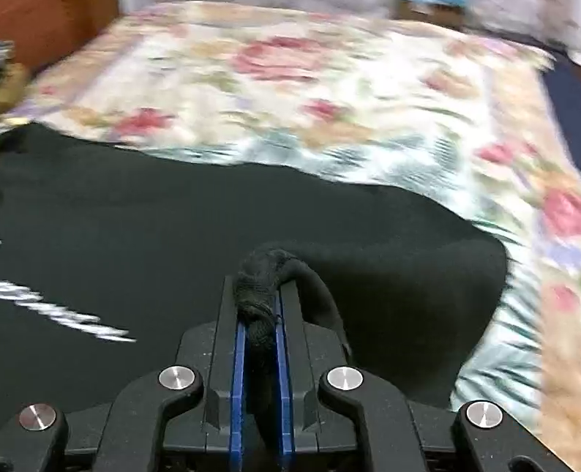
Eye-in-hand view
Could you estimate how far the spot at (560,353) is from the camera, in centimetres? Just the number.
47.9
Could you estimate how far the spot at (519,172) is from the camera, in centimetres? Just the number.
80.7
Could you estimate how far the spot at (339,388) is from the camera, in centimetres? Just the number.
8.7
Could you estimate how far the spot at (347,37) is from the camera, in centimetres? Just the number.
128.8
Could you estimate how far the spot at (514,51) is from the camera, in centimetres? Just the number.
124.3
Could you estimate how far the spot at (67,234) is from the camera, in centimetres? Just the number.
33.4
